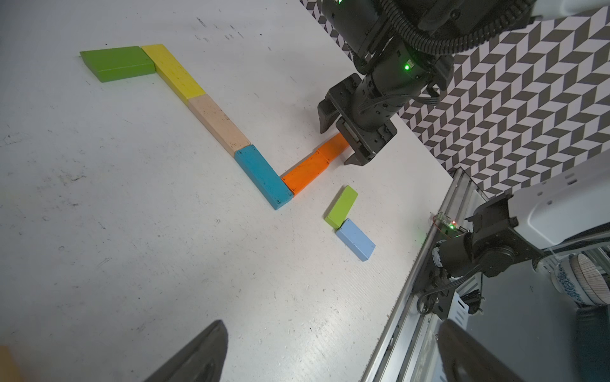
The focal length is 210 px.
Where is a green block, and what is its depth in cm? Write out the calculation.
Pixel: (113, 64)
Endpoints: (116, 48), (119, 78)
Size in the image = √((119 - 116)² + (78 - 48)²) = 30 px
Actual size ≈ 3.5 cm
Distance from the camera = focal length × actual size / size in the image = 210 × 3.5 / 30 = 24.5 cm
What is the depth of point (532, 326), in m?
0.42
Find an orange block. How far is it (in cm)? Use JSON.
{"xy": [314, 165], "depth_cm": 34.6}
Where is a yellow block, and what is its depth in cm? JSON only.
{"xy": [174, 74], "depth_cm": 28.8}
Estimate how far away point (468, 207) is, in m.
0.52
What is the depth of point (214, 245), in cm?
23.9
